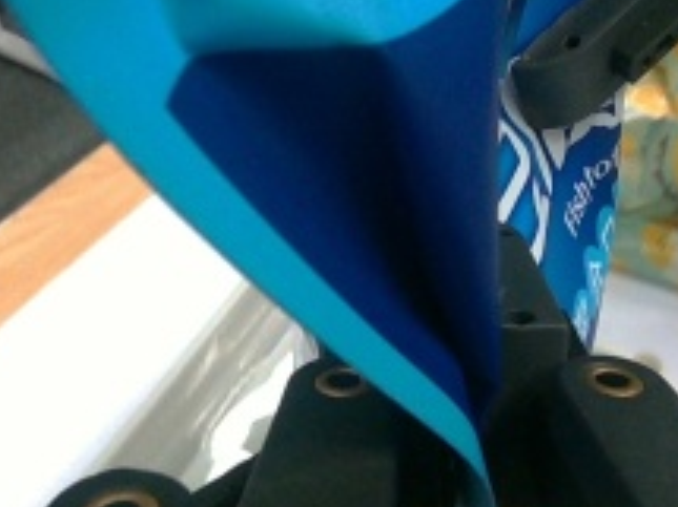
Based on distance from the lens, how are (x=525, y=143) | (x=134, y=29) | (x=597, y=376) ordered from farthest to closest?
1. (x=525, y=143)
2. (x=597, y=376)
3. (x=134, y=29)

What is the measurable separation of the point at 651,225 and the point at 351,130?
354mm

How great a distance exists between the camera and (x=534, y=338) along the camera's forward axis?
80 millimetres

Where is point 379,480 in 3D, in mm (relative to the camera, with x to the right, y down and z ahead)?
(4, 21, 63)

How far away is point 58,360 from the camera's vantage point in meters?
0.354

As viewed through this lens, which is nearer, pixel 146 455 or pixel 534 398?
pixel 534 398

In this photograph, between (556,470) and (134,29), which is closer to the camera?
(134,29)

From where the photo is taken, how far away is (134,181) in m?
0.473

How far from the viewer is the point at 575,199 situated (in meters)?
0.152

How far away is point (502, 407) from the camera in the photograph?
0.079 meters

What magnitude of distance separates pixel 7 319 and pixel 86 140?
1187mm

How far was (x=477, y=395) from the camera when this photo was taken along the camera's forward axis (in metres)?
0.078

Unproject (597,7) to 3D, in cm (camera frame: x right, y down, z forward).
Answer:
(5.3, -5.0, 13.6)

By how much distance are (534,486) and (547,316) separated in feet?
0.067

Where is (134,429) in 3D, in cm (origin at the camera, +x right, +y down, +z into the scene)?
(-8.4, 7.3, 28.7)

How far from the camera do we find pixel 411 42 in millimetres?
53

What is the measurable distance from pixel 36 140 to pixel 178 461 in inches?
52.64

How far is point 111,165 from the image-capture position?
487 millimetres

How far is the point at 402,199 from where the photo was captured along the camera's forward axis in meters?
0.063

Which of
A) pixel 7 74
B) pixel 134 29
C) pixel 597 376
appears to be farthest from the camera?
pixel 7 74

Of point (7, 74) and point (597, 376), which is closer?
point (597, 376)

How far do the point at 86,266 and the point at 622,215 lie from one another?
0.305 meters
